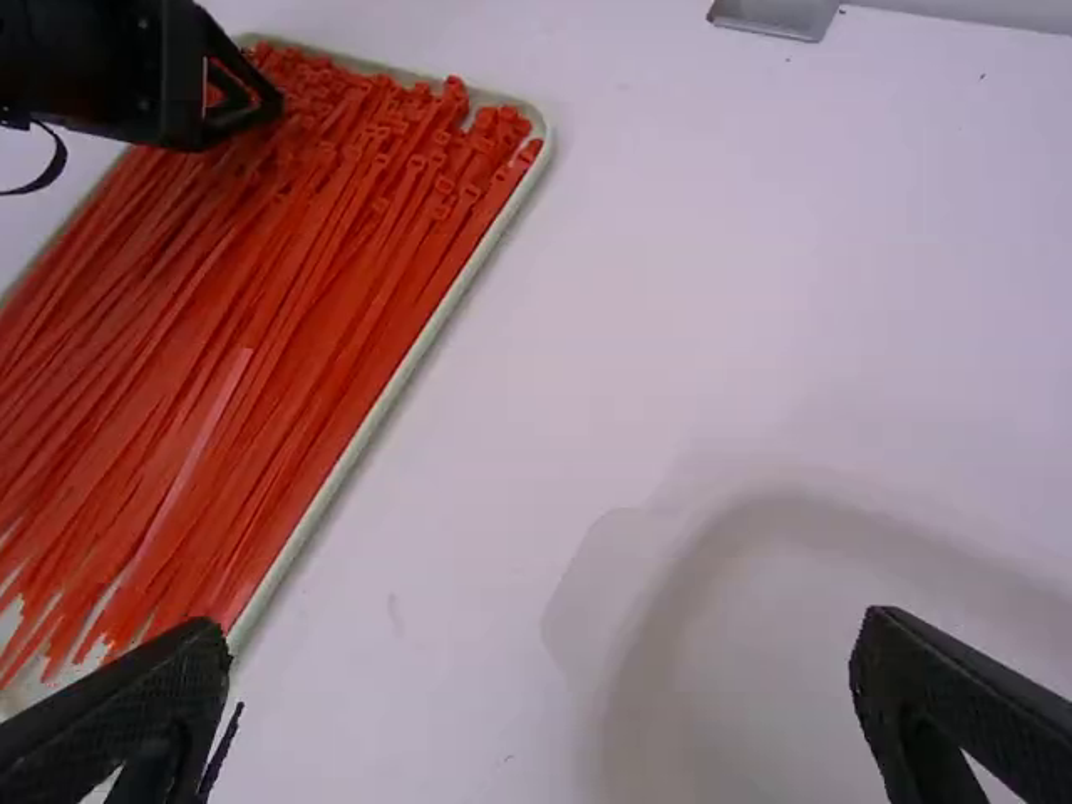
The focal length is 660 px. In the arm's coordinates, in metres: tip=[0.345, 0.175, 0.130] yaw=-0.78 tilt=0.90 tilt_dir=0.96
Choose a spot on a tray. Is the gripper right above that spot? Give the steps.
Tray: at (27, 690)
Where the gripper would land: (638, 685)
Error right in the image ≈ -0.271 m
Error up in the image ≈ -0.001 m
Image right, in the arm's axes = (cos(yaw), sin(yaw)) = (cos(-0.78), sin(-0.78)) = (0.711, -0.703)
Image up, in the arm's axes = (-sin(yaw), cos(yaw)) = (0.703, 0.711)
Move = error right × image right + error up × image up = -0.271 × (0.711, -0.703) + (-0.001) × (0.703, 0.711) = (-0.193, 0.190) m
Goal = tip + move = (0.345, 0.175) + (-0.193, 0.190) = (0.152, 0.365) m
Length of the move = √((-0.193)² + 0.190²) = 0.271 m
Lined up (within 0.02 m)? 0.271 ≥ 0.02, so no
